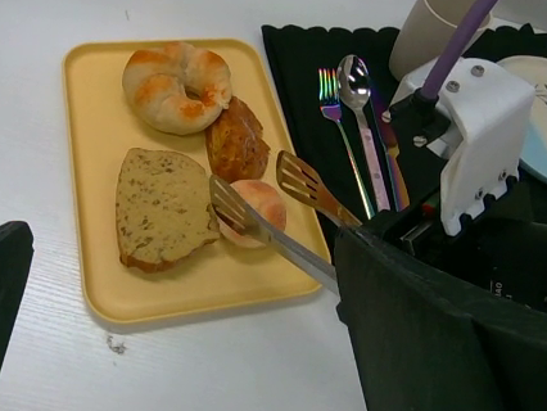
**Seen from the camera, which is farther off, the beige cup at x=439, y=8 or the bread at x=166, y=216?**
The beige cup.

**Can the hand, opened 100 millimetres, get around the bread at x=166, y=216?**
Yes.

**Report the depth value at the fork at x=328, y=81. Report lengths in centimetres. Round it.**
56 centimetres.

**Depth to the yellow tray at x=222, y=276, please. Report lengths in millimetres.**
437 millimetres.

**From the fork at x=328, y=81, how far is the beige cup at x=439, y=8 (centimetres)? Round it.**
15 centimetres.

